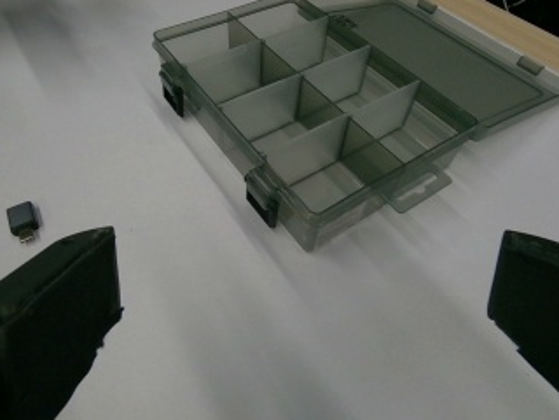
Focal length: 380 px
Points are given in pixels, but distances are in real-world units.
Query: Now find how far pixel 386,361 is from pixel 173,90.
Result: approx. 21.5 cm
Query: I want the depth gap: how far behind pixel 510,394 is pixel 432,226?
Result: approx. 5.6 cm
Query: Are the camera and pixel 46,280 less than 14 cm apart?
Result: yes
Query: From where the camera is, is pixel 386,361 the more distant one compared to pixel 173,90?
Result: no
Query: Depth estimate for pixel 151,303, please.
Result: approx. 20.2 cm
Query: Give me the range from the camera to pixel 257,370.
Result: approx. 18.5 cm
